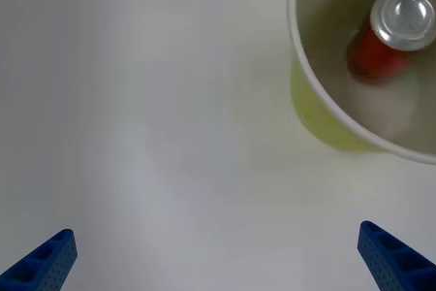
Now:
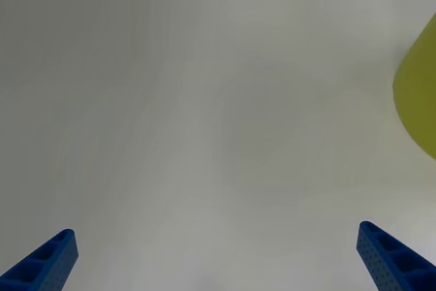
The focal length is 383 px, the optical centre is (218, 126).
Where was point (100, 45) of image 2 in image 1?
[49, 88]
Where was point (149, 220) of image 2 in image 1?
[103, 218]
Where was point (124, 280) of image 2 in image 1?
[92, 259]
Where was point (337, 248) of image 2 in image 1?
[237, 222]
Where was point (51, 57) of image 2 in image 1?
[16, 105]
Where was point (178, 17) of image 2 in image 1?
[105, 52]
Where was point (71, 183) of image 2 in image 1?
[47, 199]
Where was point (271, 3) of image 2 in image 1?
[181, 21]
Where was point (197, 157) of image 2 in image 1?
[130, 168]
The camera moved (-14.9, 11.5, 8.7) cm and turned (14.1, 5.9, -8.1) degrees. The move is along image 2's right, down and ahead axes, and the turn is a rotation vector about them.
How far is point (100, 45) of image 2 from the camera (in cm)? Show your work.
Same point in image 1: (49, 88)
Lens distortion: small
With the camera's turn undone = (49, 88) rotated by (-14.1, -5.9, 8.1) degrees = (1, 155)
Disparity in y = 155 − 45 = 110 px
Pixels from centre = 155 − 126 = 29 px
Depth = (focal length × move down − pixels from centre × move ahead) ÷ disparity = (383 × 11.5 − 29 × 8.7) ÷ 110 = (4404.5 − 252.3) ÷ 110 = 4152.2 ÷ 110 = 37.7 cm
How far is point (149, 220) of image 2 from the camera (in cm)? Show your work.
Same point in image 1: (103, 218)
Lens distortion: small
With the camera's turn undone = (103, 218) rotated by (-14.1, -5.9, 8.1) degrees = (24, 309)
Disparity in x = 24 − 149 = -125 px
Pixels from centre = 24 − 218 = -194 px
Depth = (focal length × move right − pixels from centre × move ahead) ÷ disparity = (383 × (-14.9) − (-194) × 8.7) ÷ (-125) = (-5706.7 − (-1687.8)) ÷ (-125) = -4018.9 ÷ (-125) = 32.2 cm
